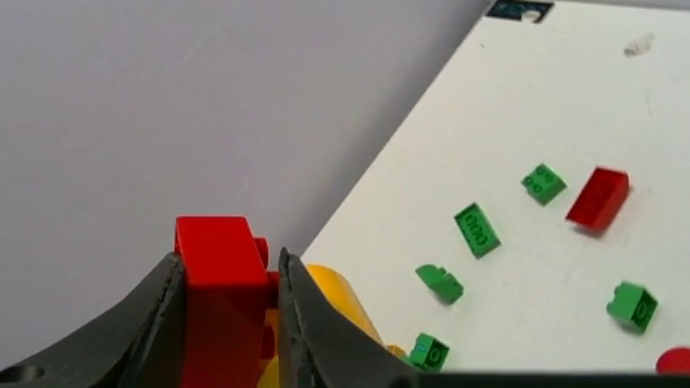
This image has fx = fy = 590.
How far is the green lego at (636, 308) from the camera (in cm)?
53.4
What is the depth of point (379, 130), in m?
0.929
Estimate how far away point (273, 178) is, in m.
0.890
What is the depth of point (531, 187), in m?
0.636
